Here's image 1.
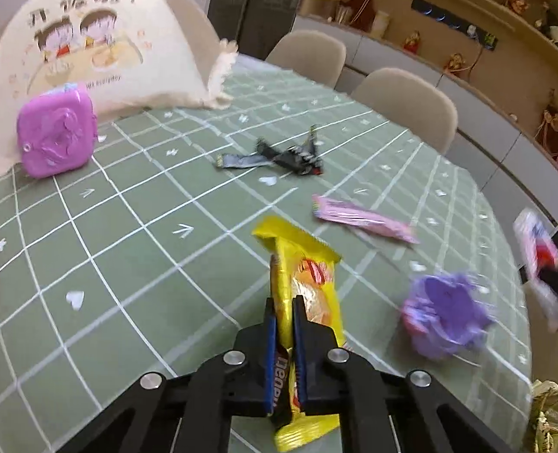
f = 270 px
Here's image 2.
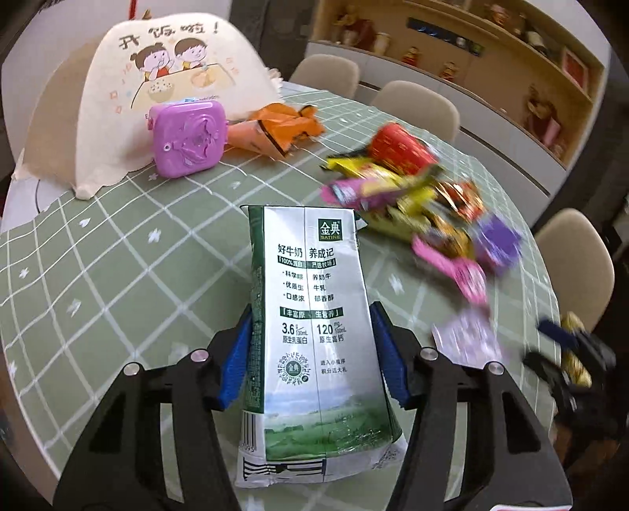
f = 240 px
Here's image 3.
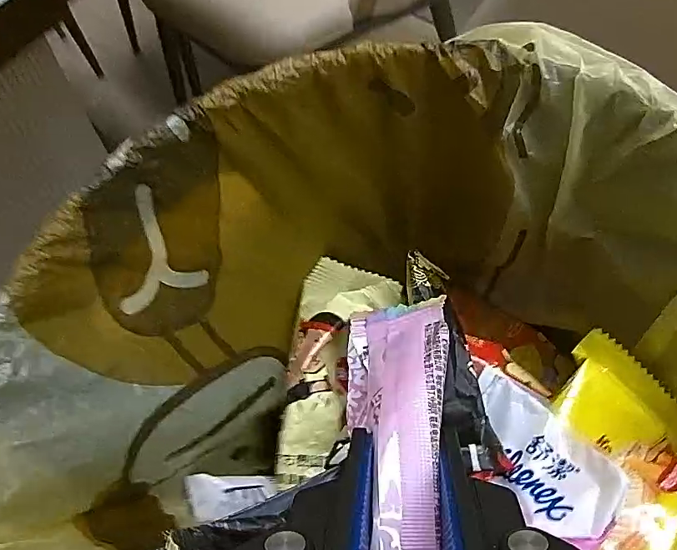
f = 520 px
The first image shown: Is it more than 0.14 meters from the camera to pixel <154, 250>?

yes

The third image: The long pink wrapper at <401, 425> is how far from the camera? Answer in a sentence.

From the look of it, the long pink wrapper at <401, 425> is 0.109 meters from the camera.

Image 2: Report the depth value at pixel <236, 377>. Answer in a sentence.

From the look of it, pixel <236, 377> is 0.079 meters from the camera.

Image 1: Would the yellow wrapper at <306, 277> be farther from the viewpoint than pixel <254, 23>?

no

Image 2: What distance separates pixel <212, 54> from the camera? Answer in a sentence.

Pixel <212, 54> appears at a camera distance of 0.258 meters.

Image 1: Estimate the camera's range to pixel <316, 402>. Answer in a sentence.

The distance between the lens and pixel <316, 402> is 0.061 meters.

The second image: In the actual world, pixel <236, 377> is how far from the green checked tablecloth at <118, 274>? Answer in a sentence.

The actual distance between pixel <236, 377> and the green checked tablecloth at <118, 274> is close to 0.145 meters.

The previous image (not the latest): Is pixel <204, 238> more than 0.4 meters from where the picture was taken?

no

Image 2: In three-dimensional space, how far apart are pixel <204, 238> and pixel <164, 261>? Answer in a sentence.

The real-world distance between pixel <204, 238> and pixel <164, 261> is approximately 0.040 meters.

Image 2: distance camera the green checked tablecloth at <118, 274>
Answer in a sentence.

The camera is separated from the green checked tablecloth at <118, 274> by 0.145 meters.

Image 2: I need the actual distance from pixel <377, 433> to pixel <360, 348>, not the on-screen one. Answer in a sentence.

The estimated distance from pixel <360, 348> to pixel <377, 433> is 0.040 meters.

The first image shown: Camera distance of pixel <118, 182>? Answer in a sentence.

Looking through the camera, pixel <118, 182> is about 0.221 meters away.

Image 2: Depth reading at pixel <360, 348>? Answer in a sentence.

Pixel <360, 348> sits 0.099 meters from the camera.

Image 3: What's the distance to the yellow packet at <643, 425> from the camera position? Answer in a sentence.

Along the camera's viewing axis, the yellow packet at <643, 425> is 0.121 meters out.

